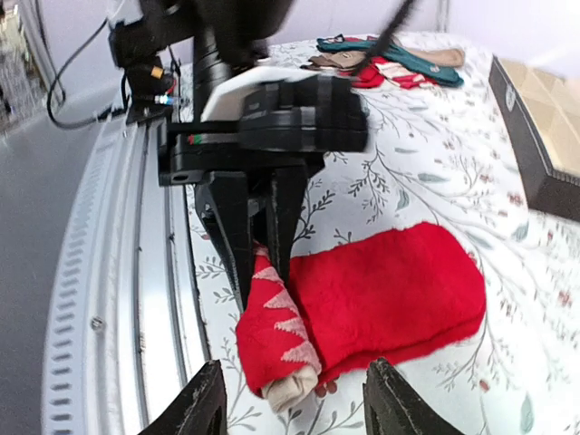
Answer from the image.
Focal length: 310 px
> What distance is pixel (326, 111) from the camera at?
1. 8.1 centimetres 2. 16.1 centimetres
1.
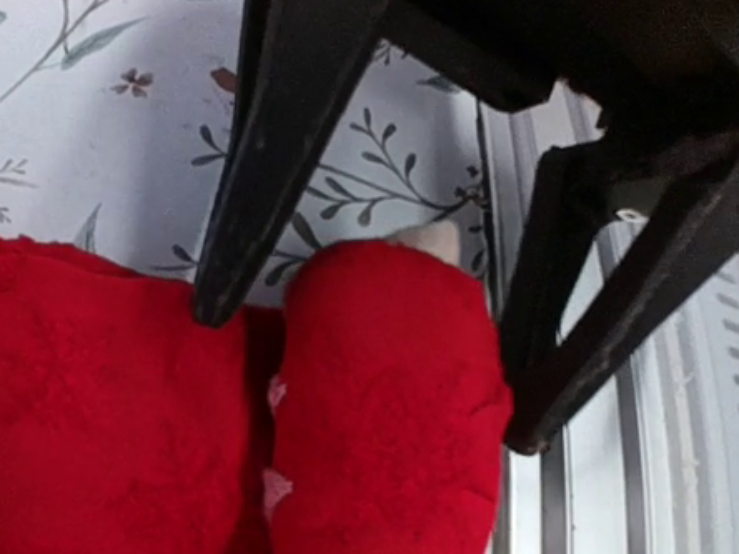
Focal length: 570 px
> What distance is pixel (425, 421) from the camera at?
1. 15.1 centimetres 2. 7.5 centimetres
2.
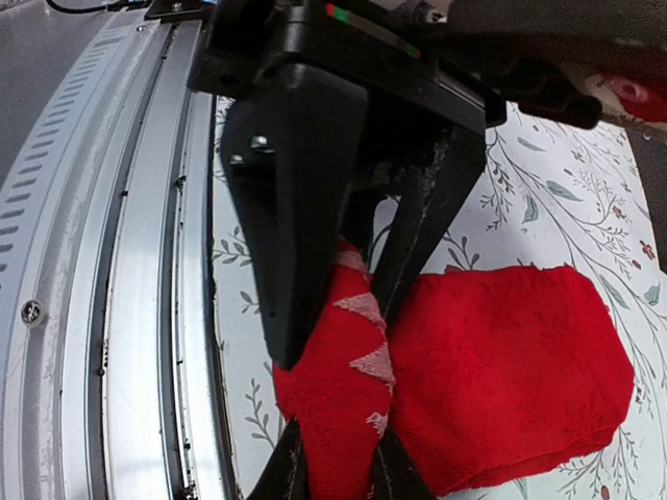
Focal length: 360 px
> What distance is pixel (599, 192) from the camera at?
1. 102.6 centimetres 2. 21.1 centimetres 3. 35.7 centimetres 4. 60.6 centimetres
2.
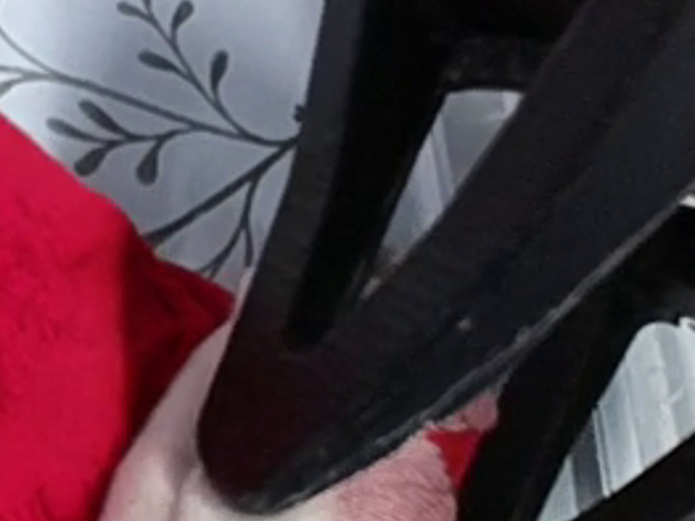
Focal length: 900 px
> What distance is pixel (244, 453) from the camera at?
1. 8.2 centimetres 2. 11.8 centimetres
1.
